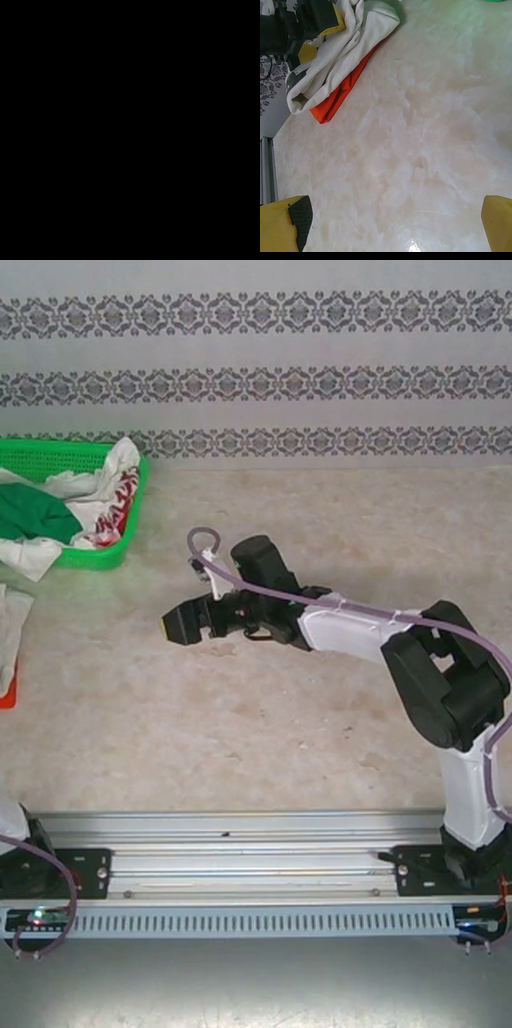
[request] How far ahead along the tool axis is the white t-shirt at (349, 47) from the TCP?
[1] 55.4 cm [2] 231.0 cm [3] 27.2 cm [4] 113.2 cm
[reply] 3
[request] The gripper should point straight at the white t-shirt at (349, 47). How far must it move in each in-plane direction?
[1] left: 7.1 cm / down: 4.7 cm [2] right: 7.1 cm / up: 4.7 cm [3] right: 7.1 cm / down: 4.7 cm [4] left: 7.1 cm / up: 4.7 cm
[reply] 4
